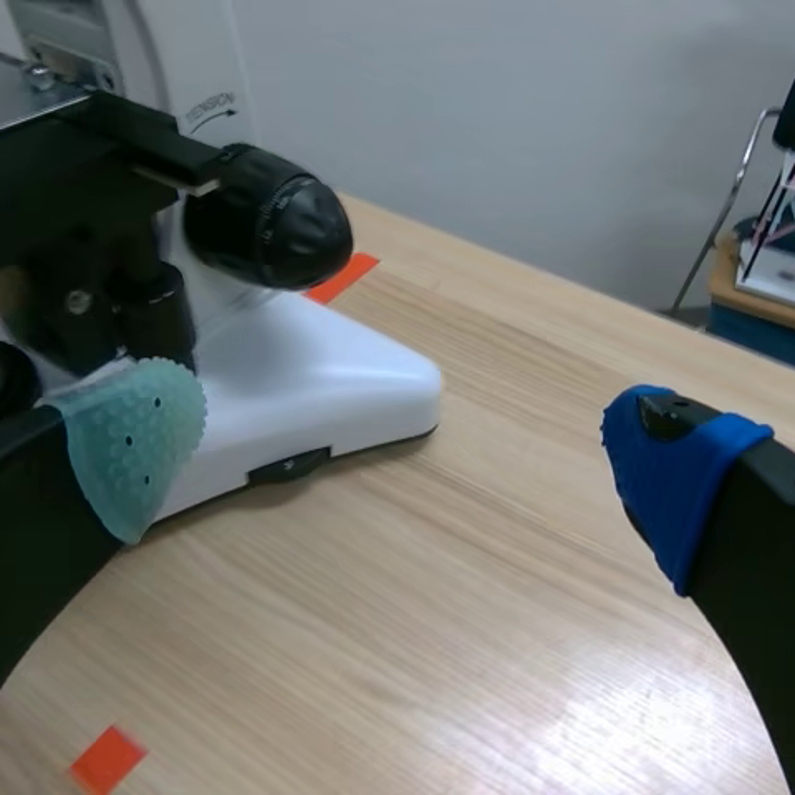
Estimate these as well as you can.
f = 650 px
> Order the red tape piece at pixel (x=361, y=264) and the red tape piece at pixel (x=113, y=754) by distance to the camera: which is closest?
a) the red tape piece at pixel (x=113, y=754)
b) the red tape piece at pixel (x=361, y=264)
a) the red tape piece at pixel (x=113, y=754)
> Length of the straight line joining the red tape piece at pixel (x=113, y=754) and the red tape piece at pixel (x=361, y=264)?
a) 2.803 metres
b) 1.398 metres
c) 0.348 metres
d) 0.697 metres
c) 0.348 metres
